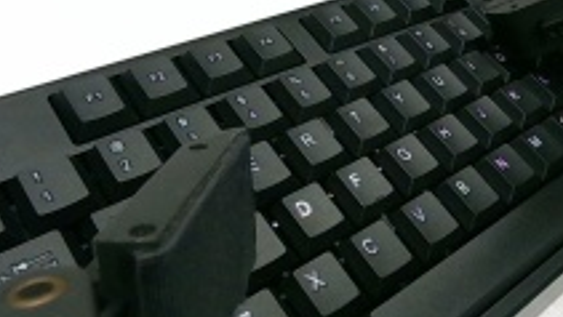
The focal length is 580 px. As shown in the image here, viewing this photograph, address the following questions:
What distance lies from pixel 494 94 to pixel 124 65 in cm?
12.3

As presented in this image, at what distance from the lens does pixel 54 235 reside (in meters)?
0.15

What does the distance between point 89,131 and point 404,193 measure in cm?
8.8

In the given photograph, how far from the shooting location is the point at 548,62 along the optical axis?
0.21 metres

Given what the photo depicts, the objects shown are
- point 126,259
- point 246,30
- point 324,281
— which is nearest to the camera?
point 126,259

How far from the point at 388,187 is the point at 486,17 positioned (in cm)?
8.7

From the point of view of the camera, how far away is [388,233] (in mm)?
156

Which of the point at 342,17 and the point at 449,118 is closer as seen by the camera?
the point at 449,118

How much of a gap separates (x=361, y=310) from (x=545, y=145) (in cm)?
8.8

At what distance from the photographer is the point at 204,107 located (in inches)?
6.75

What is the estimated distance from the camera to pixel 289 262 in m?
0.15

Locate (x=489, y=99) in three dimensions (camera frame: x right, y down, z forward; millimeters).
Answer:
(72, -20, 192)

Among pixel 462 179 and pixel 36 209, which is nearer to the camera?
pixel 36 209

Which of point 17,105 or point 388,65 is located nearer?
point 17,105

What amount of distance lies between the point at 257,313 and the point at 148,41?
0.380 feet

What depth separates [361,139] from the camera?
0.567 ft

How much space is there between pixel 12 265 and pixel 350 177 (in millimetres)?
84

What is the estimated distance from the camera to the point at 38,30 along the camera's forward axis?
21.1cm

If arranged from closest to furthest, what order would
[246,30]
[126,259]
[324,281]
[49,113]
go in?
1. [126,259]
2. [324,281]
3. [49,113]
4. [246,30]

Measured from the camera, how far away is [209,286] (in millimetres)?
81

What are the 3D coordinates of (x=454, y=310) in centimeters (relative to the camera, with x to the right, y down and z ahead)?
(4.6, 4.0, 14.8)

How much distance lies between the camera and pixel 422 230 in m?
0.16

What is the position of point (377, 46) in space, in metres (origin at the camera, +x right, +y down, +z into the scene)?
(0.034, -0.039, 0.197)
